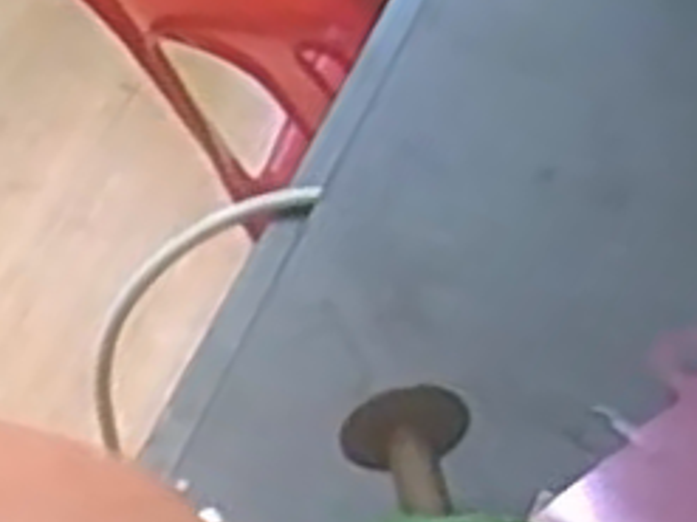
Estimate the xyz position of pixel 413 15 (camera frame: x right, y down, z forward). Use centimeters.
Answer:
(1.4, -5.3, 39.7)

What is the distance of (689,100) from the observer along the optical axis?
0.363 meters

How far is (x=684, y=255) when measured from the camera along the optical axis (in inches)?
13.59

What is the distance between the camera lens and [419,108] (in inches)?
14.69

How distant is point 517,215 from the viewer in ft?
1.153

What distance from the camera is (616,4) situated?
1.245 feet

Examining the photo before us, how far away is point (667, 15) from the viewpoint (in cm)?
37.7

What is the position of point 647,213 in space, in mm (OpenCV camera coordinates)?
(57, -9, 351)

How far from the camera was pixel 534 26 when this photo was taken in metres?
0.377

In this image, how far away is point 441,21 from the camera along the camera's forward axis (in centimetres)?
38.9

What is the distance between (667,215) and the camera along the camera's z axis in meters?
0.350

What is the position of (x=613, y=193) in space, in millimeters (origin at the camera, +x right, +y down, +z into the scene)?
(51, -13, 353)
